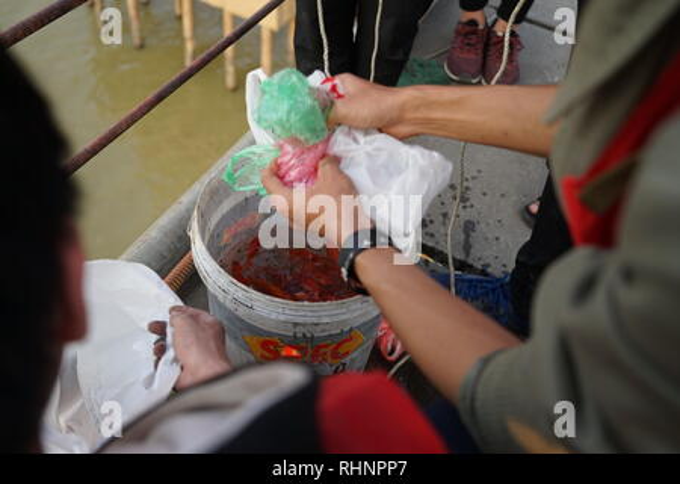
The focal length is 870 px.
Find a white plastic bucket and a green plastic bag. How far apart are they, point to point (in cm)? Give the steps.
White plastic bucket: pixel (269, 313), depth ≈ 142.4 cm
Green plastic bag: pixel (290, 108), depth ≈ 131.1 cm
Difference in the image plane ≈ 32.2 cm
Depth difference = 142.4 - 131.1 = 11.3 cm
Distance = √(difference in the image plane² + depth difference²) = √(32.2² + 11.3²) = 34.1 cm
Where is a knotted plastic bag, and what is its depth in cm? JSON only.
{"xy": [281, 132], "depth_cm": 135.0}
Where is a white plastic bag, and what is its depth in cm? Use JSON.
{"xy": [377, 171], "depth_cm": 137.6}
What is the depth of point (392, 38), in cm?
198.2
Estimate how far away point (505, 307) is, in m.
1.610
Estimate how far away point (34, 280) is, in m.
0.813
